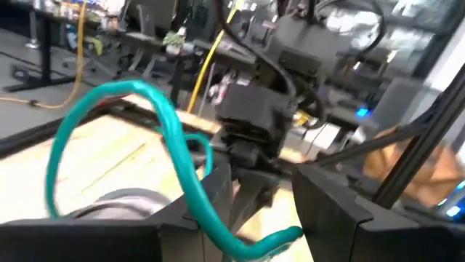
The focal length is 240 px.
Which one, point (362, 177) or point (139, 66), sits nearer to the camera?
point (362, 177)

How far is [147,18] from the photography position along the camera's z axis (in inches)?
98.36

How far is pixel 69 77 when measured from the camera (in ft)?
9.074

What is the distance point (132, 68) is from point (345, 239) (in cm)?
300.6

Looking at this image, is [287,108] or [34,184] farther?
[34,184]

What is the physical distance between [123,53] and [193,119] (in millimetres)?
2972

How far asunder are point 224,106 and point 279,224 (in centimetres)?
31.9

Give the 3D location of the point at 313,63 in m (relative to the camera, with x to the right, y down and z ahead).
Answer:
(0.071, -0.063, 0.211)

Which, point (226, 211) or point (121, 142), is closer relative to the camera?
point (226, 211)

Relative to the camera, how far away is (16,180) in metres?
0.350

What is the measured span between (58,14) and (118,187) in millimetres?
2049

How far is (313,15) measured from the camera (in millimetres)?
228

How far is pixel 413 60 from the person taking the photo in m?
3.009

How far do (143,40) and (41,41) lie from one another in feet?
4.504

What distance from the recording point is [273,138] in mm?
205

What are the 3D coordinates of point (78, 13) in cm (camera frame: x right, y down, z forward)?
(-118.5, -91.0, 176.9)

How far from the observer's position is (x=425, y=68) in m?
2.917

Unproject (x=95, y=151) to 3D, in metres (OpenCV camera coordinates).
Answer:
(-0.278, 0.035, 0.464)

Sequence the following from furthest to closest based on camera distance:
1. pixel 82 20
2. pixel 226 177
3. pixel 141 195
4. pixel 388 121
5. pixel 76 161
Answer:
pixel 82 20 → pixel 388 121 → pixel 76 161 → pixel 141 195 → pixel 226 177

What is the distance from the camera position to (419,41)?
293.6 centimetres

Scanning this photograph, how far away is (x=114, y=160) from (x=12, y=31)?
15.769 ft

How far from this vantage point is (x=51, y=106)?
2108 mm

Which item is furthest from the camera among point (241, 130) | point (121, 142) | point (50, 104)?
point (50, 104)
